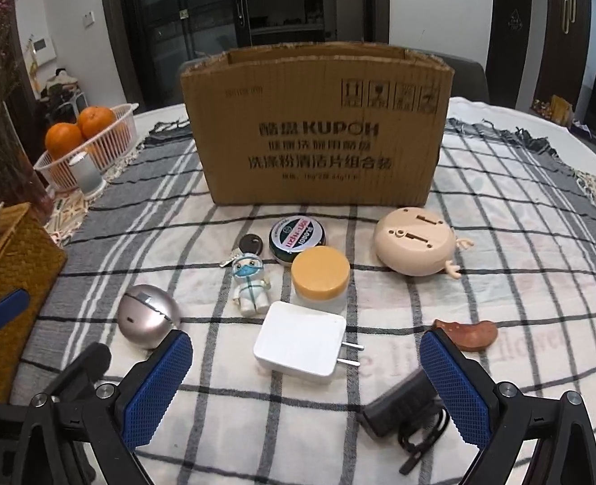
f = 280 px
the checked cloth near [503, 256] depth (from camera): 220 mm
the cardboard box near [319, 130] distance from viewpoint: 217 mm
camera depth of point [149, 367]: 77 mm
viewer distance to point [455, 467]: 111 mm
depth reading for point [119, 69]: 1182 mm
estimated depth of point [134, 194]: 343 mm
